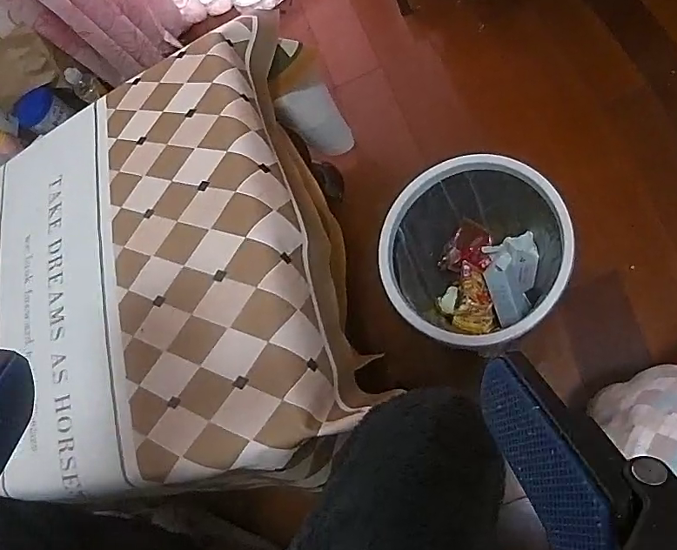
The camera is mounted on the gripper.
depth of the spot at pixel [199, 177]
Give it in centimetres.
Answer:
60.1 centimetres.
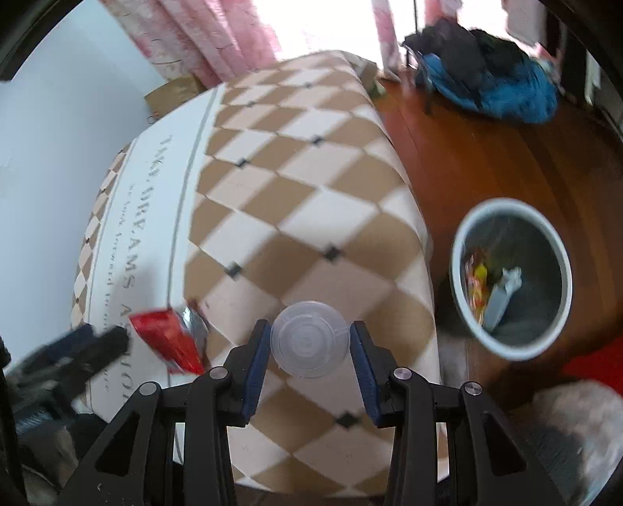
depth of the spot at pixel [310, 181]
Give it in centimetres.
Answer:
20.0 centimetres.
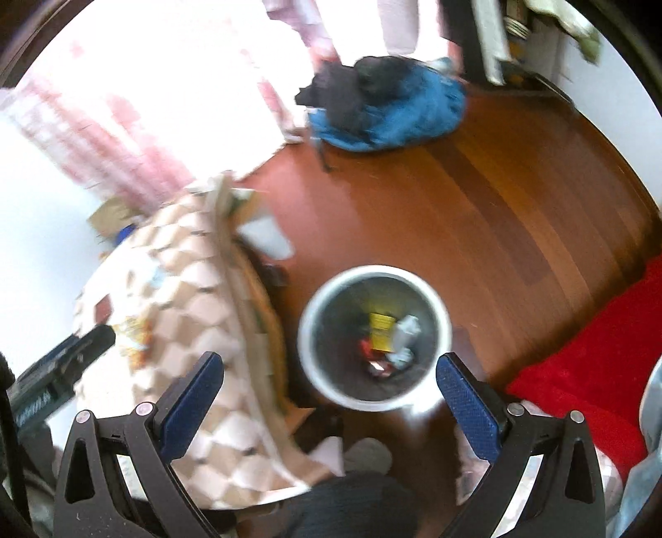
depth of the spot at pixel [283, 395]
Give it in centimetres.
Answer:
41.4 centimetres.
